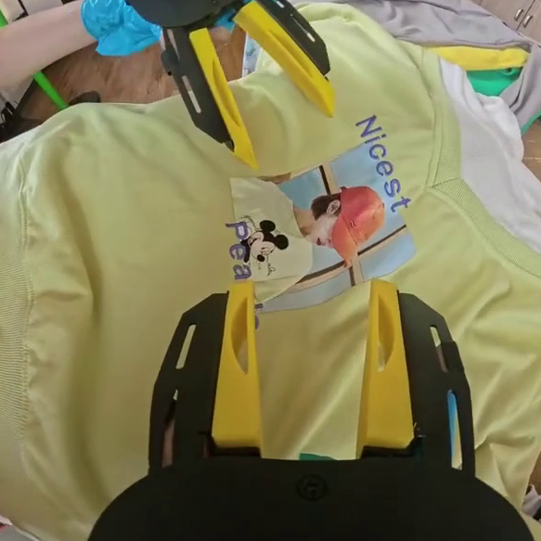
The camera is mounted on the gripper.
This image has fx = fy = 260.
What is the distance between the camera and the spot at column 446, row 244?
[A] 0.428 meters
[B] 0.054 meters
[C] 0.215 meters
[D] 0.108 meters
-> C
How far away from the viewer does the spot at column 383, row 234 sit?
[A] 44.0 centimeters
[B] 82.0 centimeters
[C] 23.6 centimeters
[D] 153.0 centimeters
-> C
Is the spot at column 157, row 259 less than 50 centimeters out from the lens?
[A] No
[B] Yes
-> B
